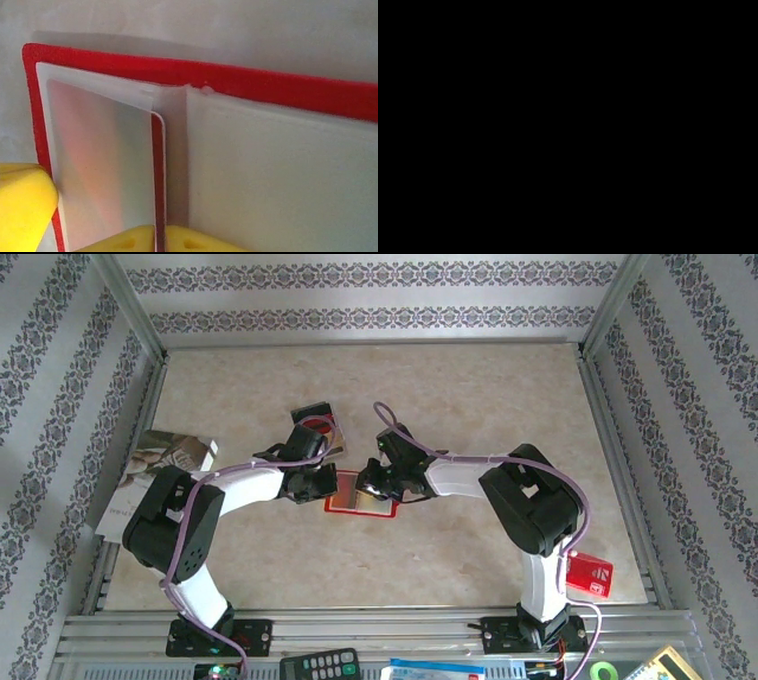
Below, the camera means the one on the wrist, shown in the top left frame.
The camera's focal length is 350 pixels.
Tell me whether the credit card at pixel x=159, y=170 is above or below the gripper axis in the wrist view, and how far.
1.9 cm up.
